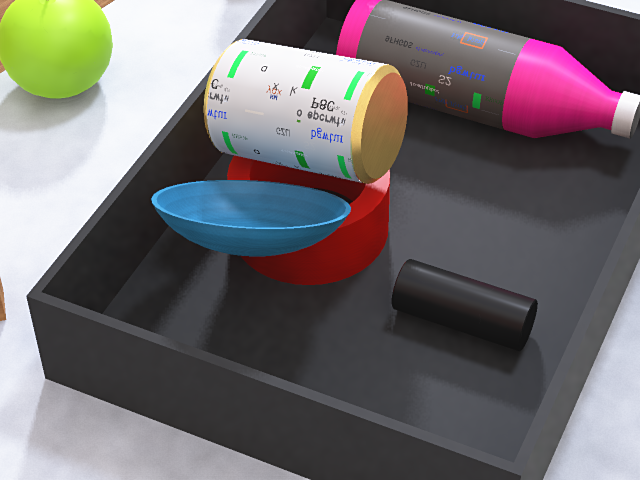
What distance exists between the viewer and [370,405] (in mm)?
882

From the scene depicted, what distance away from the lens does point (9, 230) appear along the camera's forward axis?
993 millimetres

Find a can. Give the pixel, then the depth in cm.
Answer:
[306, 110], 88.8 cm

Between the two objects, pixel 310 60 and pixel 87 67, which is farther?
pixel 87 67

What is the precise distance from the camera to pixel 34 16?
40.80 inches

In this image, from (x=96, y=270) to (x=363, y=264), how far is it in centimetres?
17.2

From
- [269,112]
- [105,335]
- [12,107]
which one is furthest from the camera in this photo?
[12,107]

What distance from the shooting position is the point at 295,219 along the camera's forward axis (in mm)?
917

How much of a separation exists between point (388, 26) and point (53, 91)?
0.243m

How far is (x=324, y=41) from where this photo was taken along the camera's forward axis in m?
1.126

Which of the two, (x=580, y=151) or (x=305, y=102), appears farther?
(x=580, y=151)

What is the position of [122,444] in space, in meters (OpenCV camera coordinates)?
(-0.116, 0.120, 0.868)

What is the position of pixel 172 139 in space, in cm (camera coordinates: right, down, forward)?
(-9.5, -6.5, 95.4)

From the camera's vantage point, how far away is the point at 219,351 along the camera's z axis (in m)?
0.912

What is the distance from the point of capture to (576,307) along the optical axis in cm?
93.4

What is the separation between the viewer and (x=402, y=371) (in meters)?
0.899

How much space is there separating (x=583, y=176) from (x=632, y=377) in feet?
0.574

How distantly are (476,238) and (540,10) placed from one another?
0.187 m

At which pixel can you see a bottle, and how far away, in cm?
(485,72), 101.0 cm
